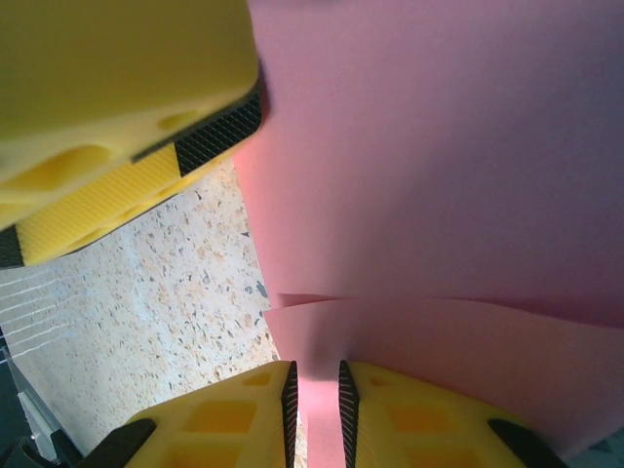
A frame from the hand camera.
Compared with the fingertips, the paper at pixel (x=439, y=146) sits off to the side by 0.02 metres right.
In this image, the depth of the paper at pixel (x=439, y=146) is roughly 0.06 metres.
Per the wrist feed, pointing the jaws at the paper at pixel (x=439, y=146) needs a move up.
